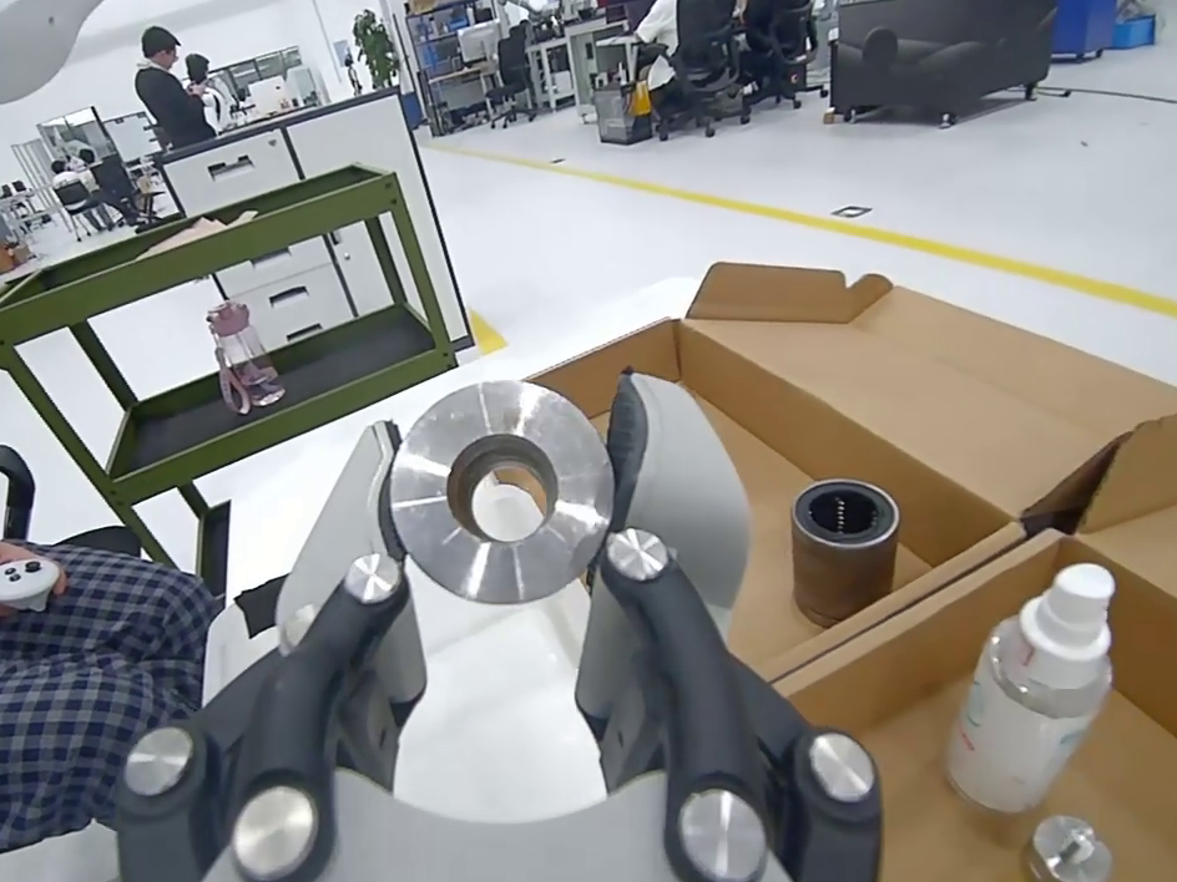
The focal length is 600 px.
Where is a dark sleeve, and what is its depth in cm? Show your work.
Pixel: (843, 552)
Opposite edges: (792, 553), (895, 553)
Span in pixels = 895 − 792 = 103 px
Real span ≈ 5.0 cm
Depth = focal length × real span / span in pixels = 600 × 5.0 / 103 = 29.1 cm
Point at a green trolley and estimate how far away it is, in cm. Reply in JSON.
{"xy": [322, 371], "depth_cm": 128.6}
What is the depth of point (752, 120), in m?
3.970
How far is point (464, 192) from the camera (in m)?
4.277
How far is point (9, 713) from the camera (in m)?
0.513
